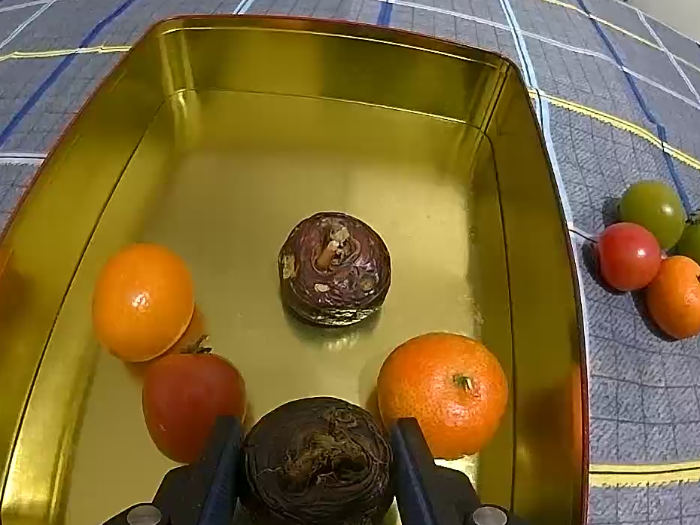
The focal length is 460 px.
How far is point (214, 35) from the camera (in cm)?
19.4
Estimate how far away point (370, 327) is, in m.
0.17
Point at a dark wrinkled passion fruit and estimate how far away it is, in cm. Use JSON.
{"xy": [318, 456], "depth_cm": 9.7}
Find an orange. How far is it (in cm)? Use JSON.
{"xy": [444, 381], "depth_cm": 12.4}
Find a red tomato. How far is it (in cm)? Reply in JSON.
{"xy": [628, 248], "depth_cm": 16.3}
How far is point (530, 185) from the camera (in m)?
0.16
